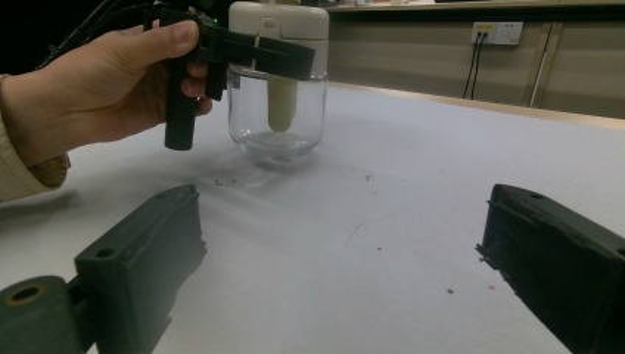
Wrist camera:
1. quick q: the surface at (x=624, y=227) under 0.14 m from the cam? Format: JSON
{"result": false}
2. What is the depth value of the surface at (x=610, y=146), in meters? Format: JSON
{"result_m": 0.297}
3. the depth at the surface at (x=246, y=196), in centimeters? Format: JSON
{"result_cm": 26.0}
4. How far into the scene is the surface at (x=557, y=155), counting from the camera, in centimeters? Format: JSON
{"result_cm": 28.7}
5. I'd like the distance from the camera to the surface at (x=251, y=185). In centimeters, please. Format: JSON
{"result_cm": 27.7}
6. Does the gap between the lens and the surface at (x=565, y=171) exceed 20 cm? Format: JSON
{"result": true}
